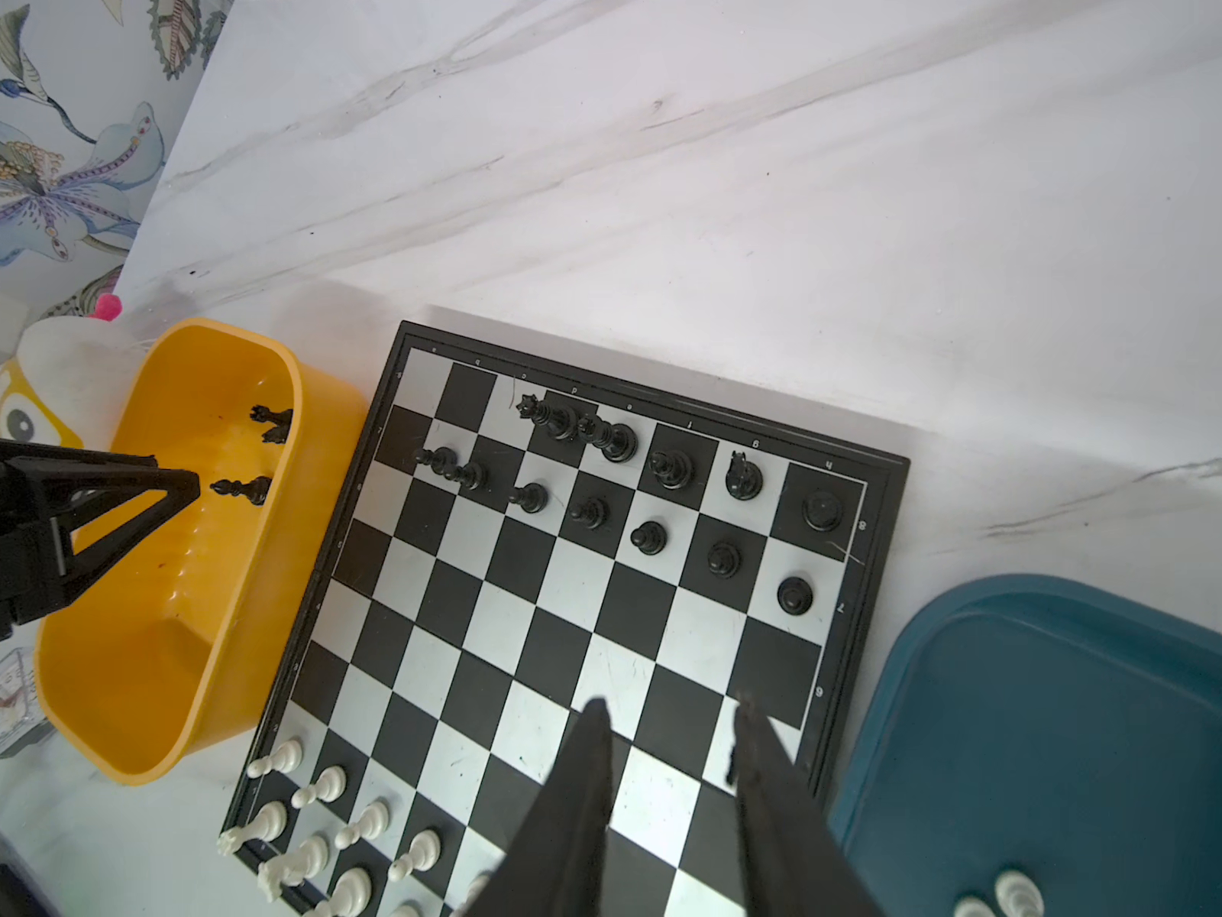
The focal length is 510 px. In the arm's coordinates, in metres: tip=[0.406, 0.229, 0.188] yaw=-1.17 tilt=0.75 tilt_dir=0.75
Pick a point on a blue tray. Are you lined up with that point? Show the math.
Blue tray: pixel (1085, 743)
Going straight down, the gripper lands at: (762, 629)
Error right in the picture ≈ 0.126 m
Error up in the picture ≈ -0.039 m
Picture right, in the arm's axes = (cos(yaw), sin(yaw)) = (cos(-1.17), sin(-1.17)) = (0.390, -0.921)
Picture up, in the arm's axes = (-sin(yaw), cos(yaw)) = (0.921, 0.390)
Move = error right × picture right + error up × picture up = 0.126 × (0.390, -0.921) + (-0.039) × (0.921, 0.390) = (0.013, -0.131) m
Goal = tip + move = (0.406, 0.229) + (0.013, -0.131) = (0.419, 0.098) m
Length of the move = √(0.013² + (-0.131)²) = 0.132 m
Lined up (within 0.02 m)? 0.132 ≥ 0.02, so no
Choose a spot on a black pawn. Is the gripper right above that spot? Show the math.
Black pawn: pixel (648, 536)
Going straight down, the gripper lands at: (762, 629)
Error right in the picture ≈ -0.050 m
Error up in the picture ≈ 0.039 m
Picture right, in the arm's axes = (cos(yaw), sin(yaw)) = (cos(-1.17), sin(-1.17)) = (0.390, -0.921)
Picture up, in the arm's axes = (-sin(yaw), cos(yaw)) = (0.921, 0.390)
Move = error right × picture right + error up × picture up = -0.050 × (0.390, -0.921) + 0.039 × (0.921, 0.390) = (0.016, 0.061) m
Goal = tip + move = (0.406, 0.229) + (0.016, 0.061) = (0.422, 0.290) m
Length of the move = √(0.016² + 0.061²) = 0.063 m
Lined up (within 0.02 m)? 0.063 ≥ 0.02, so no
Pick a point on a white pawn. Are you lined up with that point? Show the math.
White pawn: pixel (367, 826)
Going straight down, the gripper lands at: (762, 629)
Error right in the picture ≈ -0.209 m
Error up in the picture ≈ -0.097 m
Picture right, in the arm's axes = (cos(yaw), sin(yaw)) = (cos(-1.17), sin(-1.17)) = (0.390, -0.921)
Picture up, in the arm's axes = (-sin(yaw), cos(yaw)) = (0.921, 0.390)
Move = error right × picture right + error up × picture up = -0.209 × (0.390, -0.921) + (-0.097) × (0.921, 0.390) = (-0.171, 0.155) m
Goal = tip + move = (0.406, 0.229) + (-0.171, 0.155) = (0.235, 0.384) m
Length of the move = √((-0.171)² + 0.155²) = 0.231 m
Lined up (within 0.02 m)? 0.231 ≥ 0.02, so no
